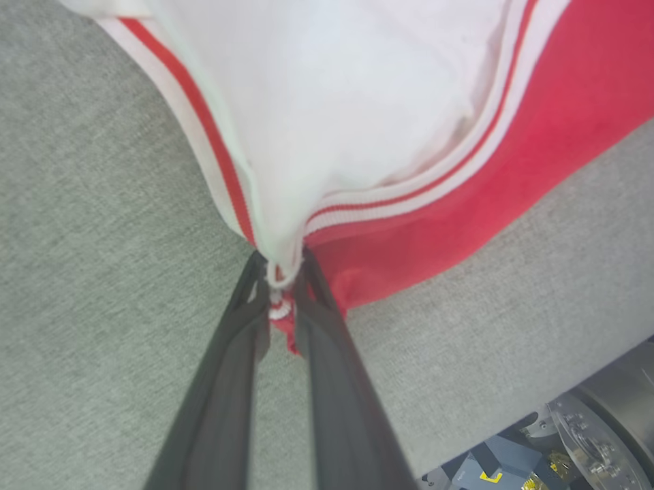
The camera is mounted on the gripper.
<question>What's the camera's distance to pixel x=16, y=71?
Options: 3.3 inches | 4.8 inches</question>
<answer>3.3 inches</answer>
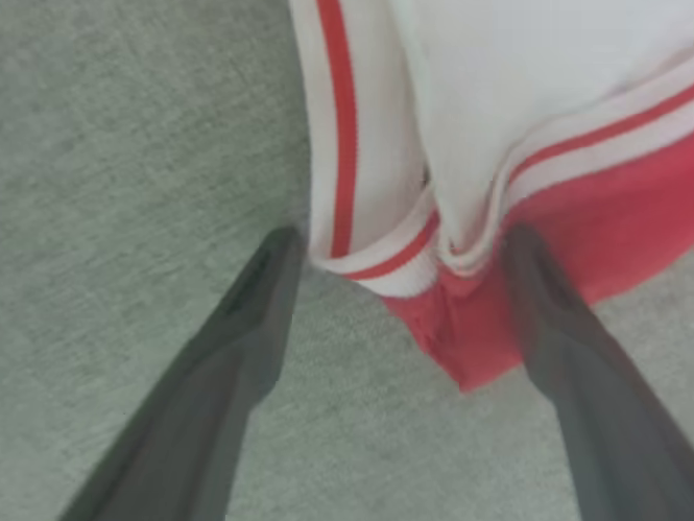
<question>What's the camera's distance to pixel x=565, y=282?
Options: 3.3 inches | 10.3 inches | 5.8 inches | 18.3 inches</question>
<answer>3.3 inches</answer>
